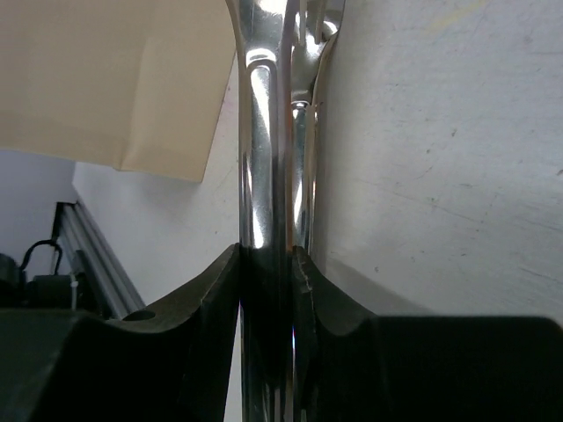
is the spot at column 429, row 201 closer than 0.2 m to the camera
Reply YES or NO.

YES.

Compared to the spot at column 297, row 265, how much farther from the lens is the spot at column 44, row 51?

Around 0.06 m.

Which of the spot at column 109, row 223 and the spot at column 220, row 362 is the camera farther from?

The spot at column 109, row 223.

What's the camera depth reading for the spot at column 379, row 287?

Around 0.14 m.

